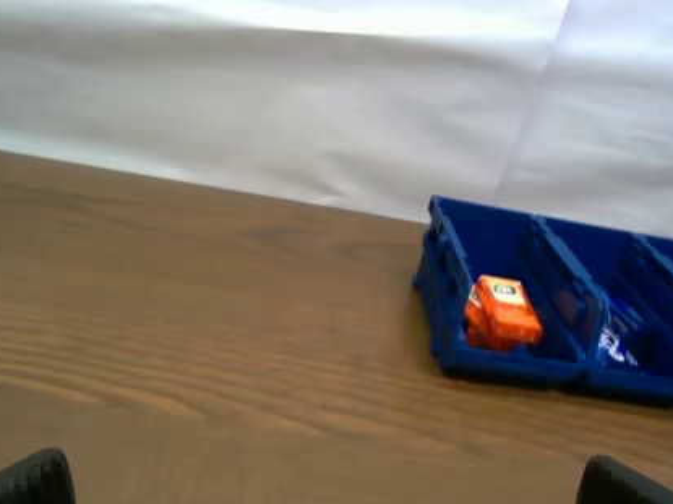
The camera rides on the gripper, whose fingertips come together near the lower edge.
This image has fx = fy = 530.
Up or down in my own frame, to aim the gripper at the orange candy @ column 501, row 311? down
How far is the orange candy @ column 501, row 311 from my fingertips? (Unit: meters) 0.325 meters
